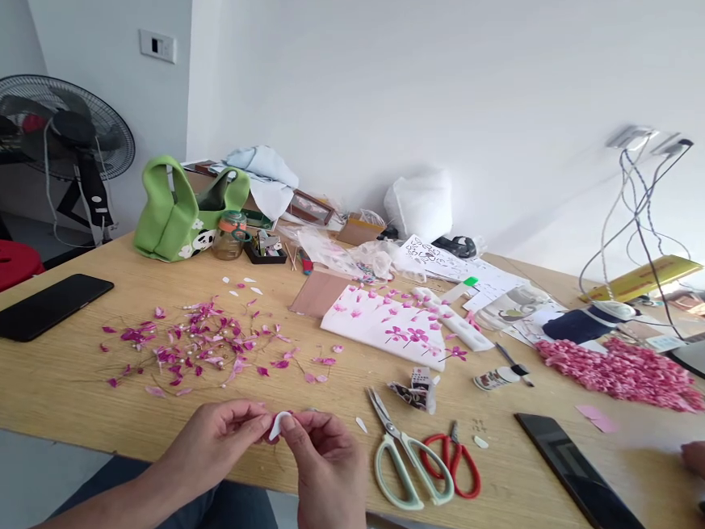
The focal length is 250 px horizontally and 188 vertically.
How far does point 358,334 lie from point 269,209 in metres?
0.513

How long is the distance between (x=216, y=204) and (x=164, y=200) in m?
0.161

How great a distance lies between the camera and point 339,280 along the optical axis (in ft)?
1.585

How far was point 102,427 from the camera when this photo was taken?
8.84 inches

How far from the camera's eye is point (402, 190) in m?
1.177

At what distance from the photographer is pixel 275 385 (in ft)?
1.199

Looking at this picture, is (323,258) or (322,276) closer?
(322,276)

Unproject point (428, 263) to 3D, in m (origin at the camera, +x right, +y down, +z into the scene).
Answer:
(0.270, -0.003, 1.050)

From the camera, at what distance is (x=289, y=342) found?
454 mm

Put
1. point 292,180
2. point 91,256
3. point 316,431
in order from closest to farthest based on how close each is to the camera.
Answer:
point 316,431 < point 91,256 < point 292,180

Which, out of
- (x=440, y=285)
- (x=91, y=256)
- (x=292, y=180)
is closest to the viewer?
(x=91, y=256)

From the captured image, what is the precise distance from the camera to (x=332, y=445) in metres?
0.239

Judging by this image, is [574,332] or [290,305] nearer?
[290,305]

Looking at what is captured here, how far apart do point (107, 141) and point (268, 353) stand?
115.2 centimetres

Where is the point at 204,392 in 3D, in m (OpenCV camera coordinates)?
(-0.203, 0.240, 0.307)

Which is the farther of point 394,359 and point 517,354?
point 517,354

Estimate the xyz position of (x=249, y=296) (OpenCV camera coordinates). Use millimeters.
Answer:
(-224, 93, 516)

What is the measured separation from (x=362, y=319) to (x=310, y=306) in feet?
0.369

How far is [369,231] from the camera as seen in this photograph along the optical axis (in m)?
0.970

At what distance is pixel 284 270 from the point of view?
2.175 ft

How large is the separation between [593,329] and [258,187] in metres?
1.058

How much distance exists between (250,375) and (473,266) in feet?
3.560

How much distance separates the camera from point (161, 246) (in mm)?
469
